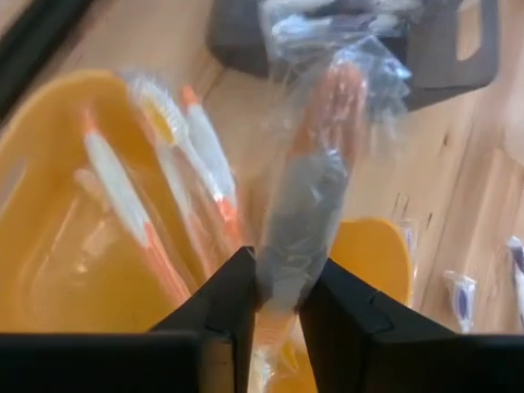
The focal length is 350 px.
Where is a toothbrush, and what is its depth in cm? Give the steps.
Pixel: (106, 164)
Edges: (116, 215), (140, 203)
Size in pixels = sqrt((140 - 116)^2 + (215 - 203)^2) = 27 px
Physical size: about 1.3 cm
Depth = focal length * physical size / size in pixels = 350 * 1.3 / 27 = 16.9 cm
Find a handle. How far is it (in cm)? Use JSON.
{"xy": [448, 76], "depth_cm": 24.3}
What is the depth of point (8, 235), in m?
0.167
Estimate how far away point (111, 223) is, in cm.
21.6
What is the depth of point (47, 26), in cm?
21.4
